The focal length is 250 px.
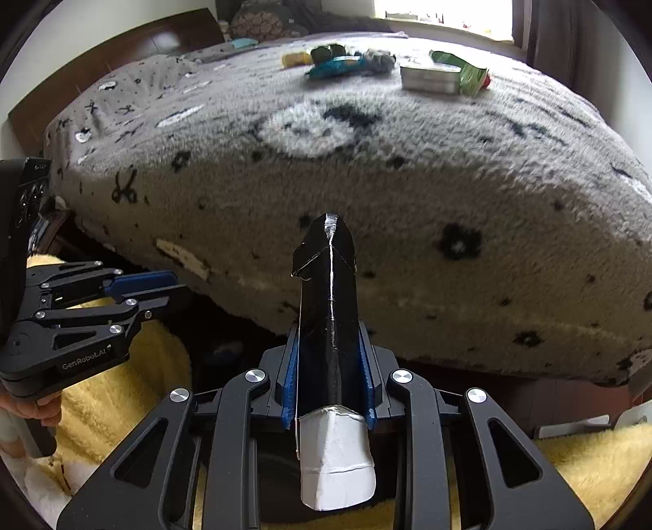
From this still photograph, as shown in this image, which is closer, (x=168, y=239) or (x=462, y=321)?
(x=462, y=321)

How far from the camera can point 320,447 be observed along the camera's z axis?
0.190 feet

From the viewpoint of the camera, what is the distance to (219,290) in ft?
0.955

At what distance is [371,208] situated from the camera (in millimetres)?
146

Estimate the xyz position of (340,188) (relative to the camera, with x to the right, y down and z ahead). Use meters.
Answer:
(0.010, -0.048, 0.149)

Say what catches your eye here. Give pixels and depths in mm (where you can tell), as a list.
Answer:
- flattened black carton (328, 294): 98 mm
- round tin (430, 78): 173 mm
- green pouch (465, 69)
- wooden headboard (122, 53)
- dark green bottle (326, 52): 228 mm
- yellow fluffy rug (579, 469)

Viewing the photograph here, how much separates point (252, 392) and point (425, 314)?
15.4 centimetres

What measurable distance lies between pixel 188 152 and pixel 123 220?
17.9 cm

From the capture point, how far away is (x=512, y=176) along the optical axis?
113mm

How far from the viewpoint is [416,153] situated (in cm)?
13.4

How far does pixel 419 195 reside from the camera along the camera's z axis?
0.134 meters

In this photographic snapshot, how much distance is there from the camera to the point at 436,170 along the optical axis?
0.424 feet

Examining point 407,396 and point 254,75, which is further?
point 254,75

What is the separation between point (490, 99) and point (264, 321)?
0.376 metres

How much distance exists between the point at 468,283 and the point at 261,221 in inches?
5.95

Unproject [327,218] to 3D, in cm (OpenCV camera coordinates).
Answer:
(0.1, -2.6, 13.2)

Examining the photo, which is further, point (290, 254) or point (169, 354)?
point (169, 354)

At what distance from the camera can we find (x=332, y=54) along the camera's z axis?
232 millimetres
